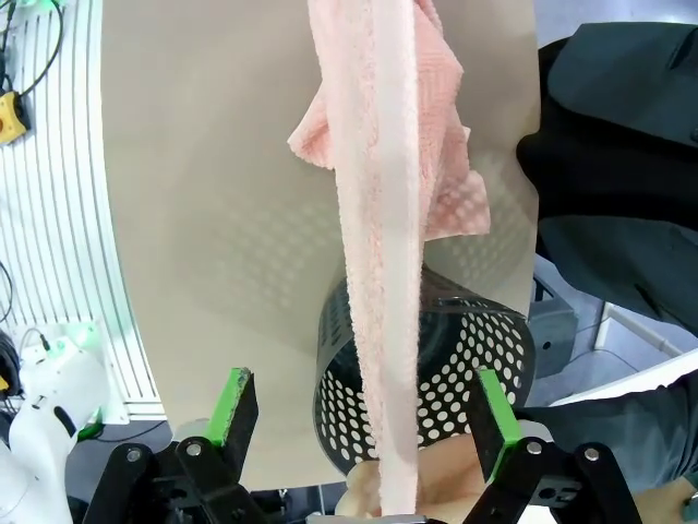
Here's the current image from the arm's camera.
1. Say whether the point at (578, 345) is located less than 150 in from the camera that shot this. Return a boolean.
true
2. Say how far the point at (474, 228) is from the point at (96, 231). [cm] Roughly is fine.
Around 61 cm, point to point.
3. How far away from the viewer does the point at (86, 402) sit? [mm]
582 mm or so.
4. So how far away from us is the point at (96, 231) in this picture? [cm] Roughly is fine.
Somewhere near 59 cm.
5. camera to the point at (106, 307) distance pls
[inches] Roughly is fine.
Looks like 25 in.
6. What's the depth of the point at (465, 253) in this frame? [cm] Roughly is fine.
It's 55 cm away.
